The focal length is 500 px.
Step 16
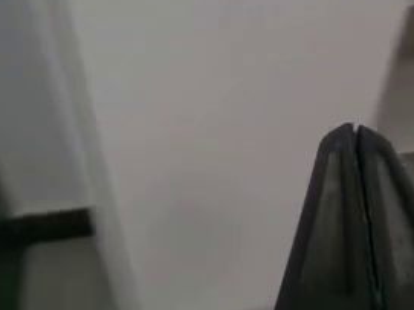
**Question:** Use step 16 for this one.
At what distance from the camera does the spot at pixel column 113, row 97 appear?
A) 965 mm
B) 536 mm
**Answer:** B

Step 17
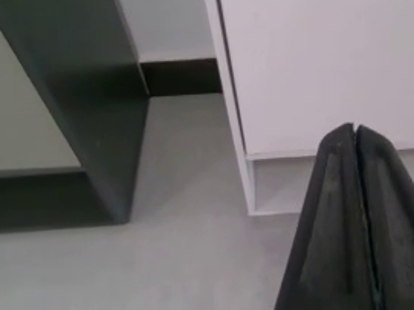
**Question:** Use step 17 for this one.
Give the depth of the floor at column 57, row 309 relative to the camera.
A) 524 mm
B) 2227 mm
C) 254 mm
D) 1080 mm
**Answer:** A

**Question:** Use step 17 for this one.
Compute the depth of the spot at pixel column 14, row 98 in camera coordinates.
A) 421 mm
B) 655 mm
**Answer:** A

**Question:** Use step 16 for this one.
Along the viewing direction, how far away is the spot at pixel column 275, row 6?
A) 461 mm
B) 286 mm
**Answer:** A

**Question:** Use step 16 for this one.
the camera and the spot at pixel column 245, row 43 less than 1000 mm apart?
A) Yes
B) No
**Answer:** A

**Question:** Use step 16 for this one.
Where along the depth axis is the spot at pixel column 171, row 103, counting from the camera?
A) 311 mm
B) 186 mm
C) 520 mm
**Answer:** C

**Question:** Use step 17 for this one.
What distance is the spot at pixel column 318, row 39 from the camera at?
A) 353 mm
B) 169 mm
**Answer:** A

